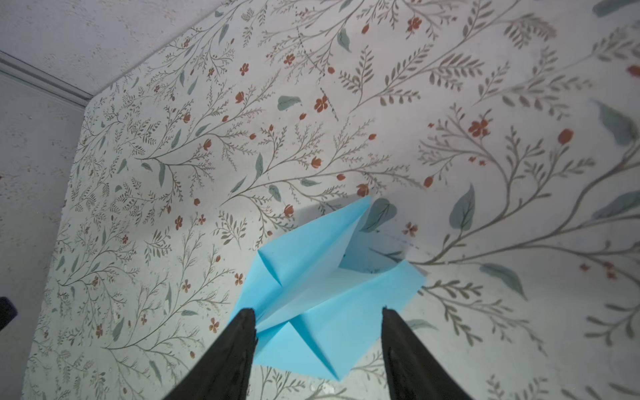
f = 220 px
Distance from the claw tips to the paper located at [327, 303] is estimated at 4 inches.
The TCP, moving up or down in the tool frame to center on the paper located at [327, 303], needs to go 3 inches down.
